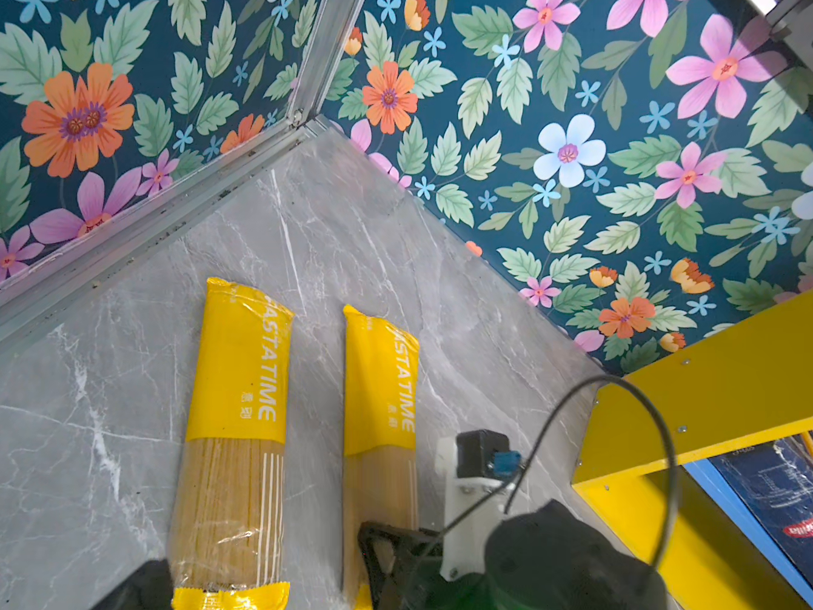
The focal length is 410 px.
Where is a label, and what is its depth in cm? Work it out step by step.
Pixel: (240, 379)
Edges: (235, 438), (256, 289)
Size in the image = √((256 - 235)² + (438 - 289)²) = 150 px
Physical size ≈ 13.9 cm
Depth = focal length × physical size / size in the image = 410 × 13.9 / 150 = 38.0 cm
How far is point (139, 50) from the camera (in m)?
0.346
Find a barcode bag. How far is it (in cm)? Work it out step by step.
Pixel: (224, 553)
Edges: (182, 458), (283, 460)
Size in the image = √((283 - 182)² + (460 - 458)²) = 101 px
Physical size ≈ 7.6 cm
Depth = focal length × physical size / size in the image = 410 × 7.6 / 101 = 30.9 cm
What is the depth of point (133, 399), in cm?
33.1
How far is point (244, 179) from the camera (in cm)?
50.1
